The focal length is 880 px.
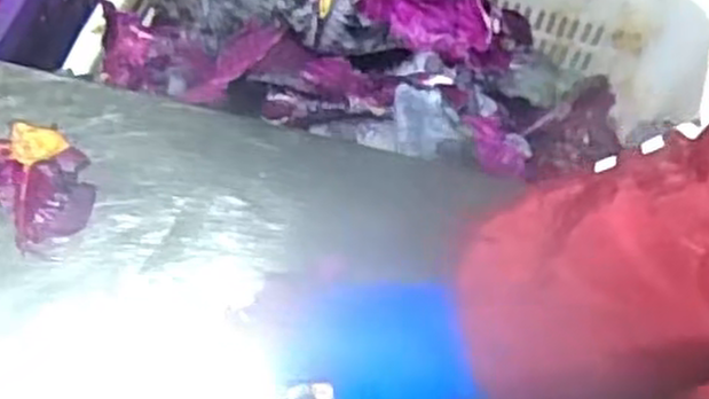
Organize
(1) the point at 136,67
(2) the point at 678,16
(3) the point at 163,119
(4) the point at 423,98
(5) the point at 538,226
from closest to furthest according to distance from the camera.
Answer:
1. (5) the point at 538,226
2. (3) the point at 163,119
3. (4) the point at 423,98
4. (1) the point at 136,67
5. (2) the point at 678,16

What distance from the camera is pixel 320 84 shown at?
28.79 inches

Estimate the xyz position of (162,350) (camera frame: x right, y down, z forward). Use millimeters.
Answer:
(-107, 84, 483)

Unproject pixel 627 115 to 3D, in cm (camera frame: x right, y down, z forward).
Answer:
(31.2, -9.6, 102.5)

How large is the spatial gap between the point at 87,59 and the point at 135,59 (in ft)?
0.151

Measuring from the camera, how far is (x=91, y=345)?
0.485 metres

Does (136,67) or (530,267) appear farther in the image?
(136,67)

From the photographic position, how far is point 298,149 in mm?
543

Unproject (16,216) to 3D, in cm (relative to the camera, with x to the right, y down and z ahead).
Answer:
(-20.0, 1.0, 51.9)

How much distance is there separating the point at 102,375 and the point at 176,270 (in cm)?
7.3

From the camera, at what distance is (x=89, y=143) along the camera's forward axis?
0.550 meters

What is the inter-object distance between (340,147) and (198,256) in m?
0.110

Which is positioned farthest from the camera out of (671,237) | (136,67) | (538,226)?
(136,67)

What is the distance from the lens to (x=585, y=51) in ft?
3.269

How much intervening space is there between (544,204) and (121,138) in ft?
0.949

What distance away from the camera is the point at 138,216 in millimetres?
527

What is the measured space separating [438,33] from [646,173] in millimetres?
668

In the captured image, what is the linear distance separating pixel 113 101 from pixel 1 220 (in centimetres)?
10.3

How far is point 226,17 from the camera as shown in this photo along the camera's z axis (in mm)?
834

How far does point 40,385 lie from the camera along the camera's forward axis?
47.4 cm

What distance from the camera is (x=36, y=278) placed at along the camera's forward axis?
0.505 m

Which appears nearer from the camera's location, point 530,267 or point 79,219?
point 530,267

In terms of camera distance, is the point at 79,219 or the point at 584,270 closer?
the point at 584,270
